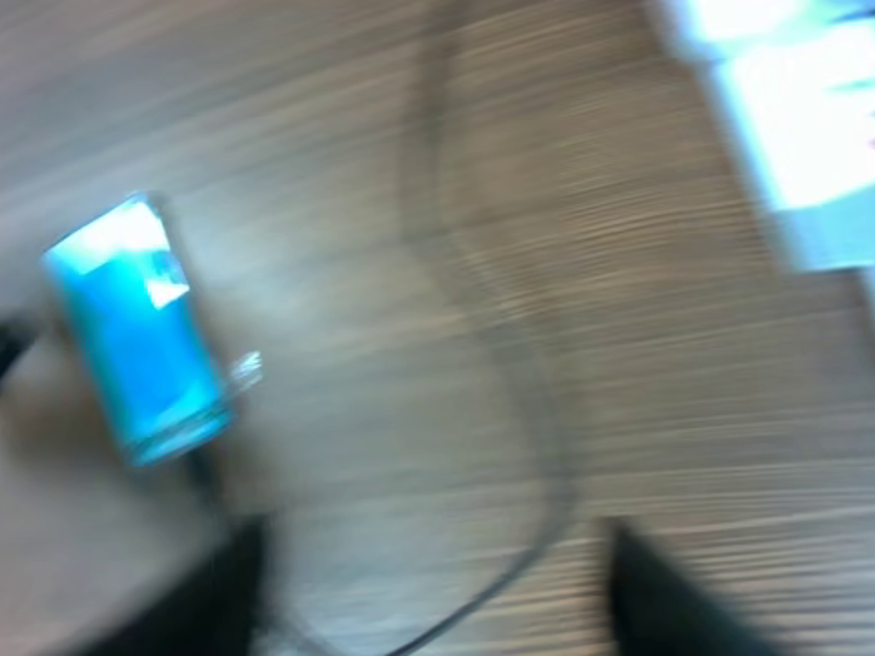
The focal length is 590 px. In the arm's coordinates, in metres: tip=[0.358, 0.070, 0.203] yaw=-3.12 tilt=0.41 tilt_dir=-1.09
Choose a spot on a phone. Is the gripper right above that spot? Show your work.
Phone: pixel (112, 266)
Where the gripper would land: (518, 370)
Gap right in the image ~ -0.232 m
Gap up in the image ~ 0.053 m
Image right, in the arm's axes = (cos(yaw), sin(yaw)) = (cos(-3.12), sin(-3.12)) = (-1.000, -0.022)
Image up, in the arm's axes = (-sin(yaw), cos(yaw)) = (0.022, -1.000)
Move = gap right * image right + gap up * image up = -0.232 * (-1.000, -0.022) + 0.053 * (0.022, -1.000) = (0.233, -0.048) m
Goal = tip + move = (0.358, 0.070) + (0.233, -0.048) = (0.591, 0.022) m
Length of the move = sqrt(0.233**2 + (-0.048)**2) = 0.238 m
Lined up (within 0.02 m)? 0.238 >= 0.02, so no
